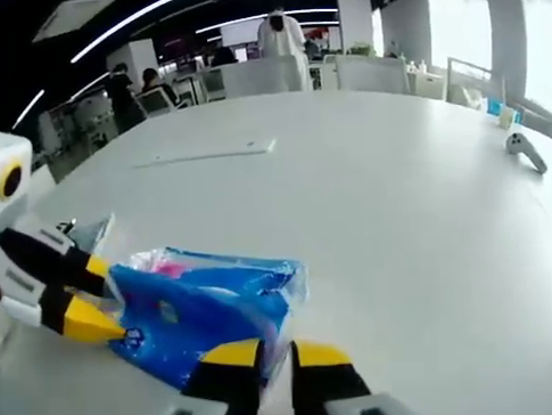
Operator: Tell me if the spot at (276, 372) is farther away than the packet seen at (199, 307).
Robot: No
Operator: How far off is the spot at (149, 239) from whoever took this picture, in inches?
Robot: 9.1 in
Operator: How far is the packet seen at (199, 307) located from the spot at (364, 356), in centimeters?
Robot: 10.5 cm
